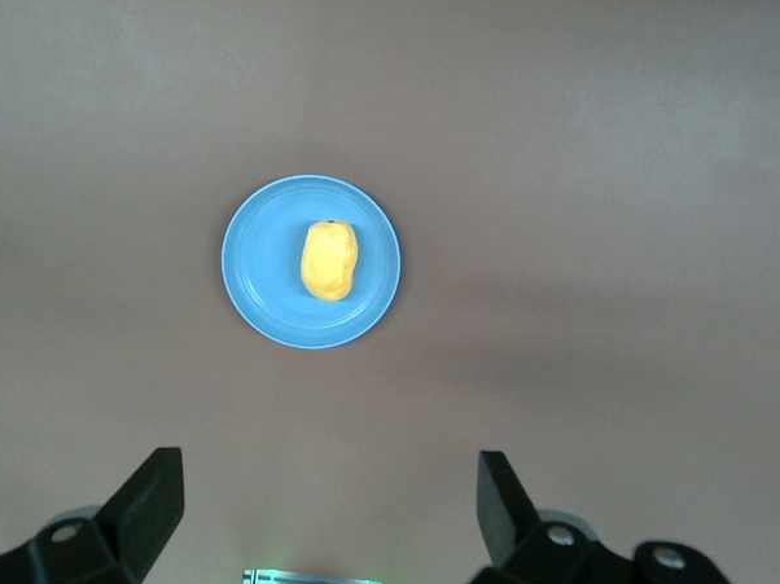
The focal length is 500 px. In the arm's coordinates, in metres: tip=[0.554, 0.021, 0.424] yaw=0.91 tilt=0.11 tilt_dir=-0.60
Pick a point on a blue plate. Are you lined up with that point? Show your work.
Blue plate: at (266, 235)
Spot straight below the gripper: (352, 254)
Error right in the picture ≈ -0.098 m
Error up in the picture ≈ 0.019 m
Picture right, in the arm's axes = (cos(yaw), sin(yaw)) = (cos(0.91), sin(0.91)) = (0.614, 0.790)
Picture up, in the arm's axes = (-sin(yaw), cos(yaw)) = (-0.790, 0.614)
Move = error right × picture right + error up × picture up = -0.098 × (0.614, 0.790) + 0.019 × (-0.790, 0.614) = (-0.075, -0.066) m
Target = tip + move = (0.554, 0.021) + (-0.075, -0.066) = (0.479, -0.045) m
Distance to move = √((-0.075)² + (-0.066)²) = 0.100 m
Lined up (within 0.02 m)? 0.100 ≥ 0.02, so no
